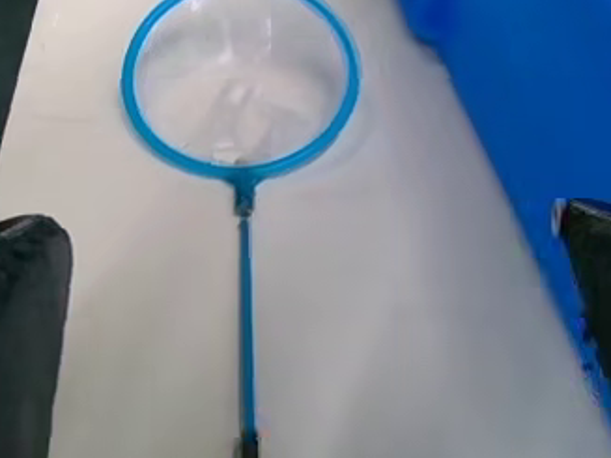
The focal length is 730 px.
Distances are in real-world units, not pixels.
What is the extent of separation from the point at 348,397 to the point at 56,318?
0.109 meters

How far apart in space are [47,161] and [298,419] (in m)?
0.119

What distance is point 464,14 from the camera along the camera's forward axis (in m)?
0.232

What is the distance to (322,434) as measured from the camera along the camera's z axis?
181mm

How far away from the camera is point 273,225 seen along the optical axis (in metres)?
0.218

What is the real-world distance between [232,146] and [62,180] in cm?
5.5

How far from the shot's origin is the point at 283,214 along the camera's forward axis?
22.0cm

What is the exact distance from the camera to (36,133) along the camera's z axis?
0.805ft

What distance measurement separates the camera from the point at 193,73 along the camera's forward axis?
24.5 centimetres

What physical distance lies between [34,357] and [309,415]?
0.112 m

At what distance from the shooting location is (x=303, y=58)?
0.251 m

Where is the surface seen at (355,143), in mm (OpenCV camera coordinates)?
(16, -28, 241)

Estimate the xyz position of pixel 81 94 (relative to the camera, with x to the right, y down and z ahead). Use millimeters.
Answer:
(-80, -48, 254)

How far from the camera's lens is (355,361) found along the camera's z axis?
19.2 cm

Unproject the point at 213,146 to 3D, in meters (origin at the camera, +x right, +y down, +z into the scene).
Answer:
(-0.029, -0.026, 0.232)

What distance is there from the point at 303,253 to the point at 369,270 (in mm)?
19

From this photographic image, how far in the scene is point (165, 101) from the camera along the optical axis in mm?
236
